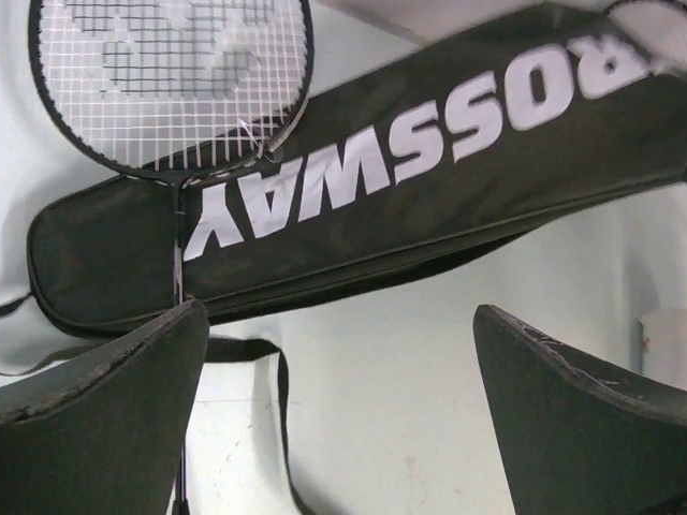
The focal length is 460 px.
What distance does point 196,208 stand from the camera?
1.088 feet

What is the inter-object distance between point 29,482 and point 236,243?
263 mm

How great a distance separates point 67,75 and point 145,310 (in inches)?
7.53

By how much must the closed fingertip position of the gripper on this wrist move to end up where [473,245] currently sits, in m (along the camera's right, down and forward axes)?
(0.085, -0.026, 0.145)

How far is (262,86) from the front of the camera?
0.34 meters

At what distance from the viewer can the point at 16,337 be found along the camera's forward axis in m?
0.30

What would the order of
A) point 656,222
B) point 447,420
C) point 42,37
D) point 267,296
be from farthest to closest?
point 656,222 → point 447,420 → point 42,37 → point 267,296

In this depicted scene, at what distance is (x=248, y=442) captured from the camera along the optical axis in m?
0.35

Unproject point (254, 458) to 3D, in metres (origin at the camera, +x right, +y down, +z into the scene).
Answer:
(-0.067, 0.152, 0.347)

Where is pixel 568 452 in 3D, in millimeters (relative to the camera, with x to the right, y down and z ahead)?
(43, 37, 87)

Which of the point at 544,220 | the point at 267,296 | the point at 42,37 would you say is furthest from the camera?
the point at 42,37

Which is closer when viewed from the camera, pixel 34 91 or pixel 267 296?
pixel 267 296

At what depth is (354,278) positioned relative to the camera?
1.012 feet

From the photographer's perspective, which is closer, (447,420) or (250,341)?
(250,341)

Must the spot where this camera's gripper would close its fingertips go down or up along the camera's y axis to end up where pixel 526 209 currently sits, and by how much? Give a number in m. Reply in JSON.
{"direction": "up", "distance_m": 0.048}

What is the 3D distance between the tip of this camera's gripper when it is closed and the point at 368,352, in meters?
0.27

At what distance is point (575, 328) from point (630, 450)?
0.51 meters

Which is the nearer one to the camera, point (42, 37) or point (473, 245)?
point (473, 245)

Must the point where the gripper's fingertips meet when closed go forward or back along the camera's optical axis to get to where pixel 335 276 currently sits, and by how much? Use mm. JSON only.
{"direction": "forward", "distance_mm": 160}

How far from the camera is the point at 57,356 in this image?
0.31 meters

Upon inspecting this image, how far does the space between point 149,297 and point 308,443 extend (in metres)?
0.17

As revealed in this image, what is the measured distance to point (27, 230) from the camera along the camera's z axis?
32.0cm

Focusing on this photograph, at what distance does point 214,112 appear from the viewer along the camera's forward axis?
37.5cm

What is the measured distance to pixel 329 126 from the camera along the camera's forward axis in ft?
1.09

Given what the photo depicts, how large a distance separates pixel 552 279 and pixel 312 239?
332 mm

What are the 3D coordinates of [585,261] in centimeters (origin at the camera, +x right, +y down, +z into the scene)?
(29.1, 0.5, 55.2)

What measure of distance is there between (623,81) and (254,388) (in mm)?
333
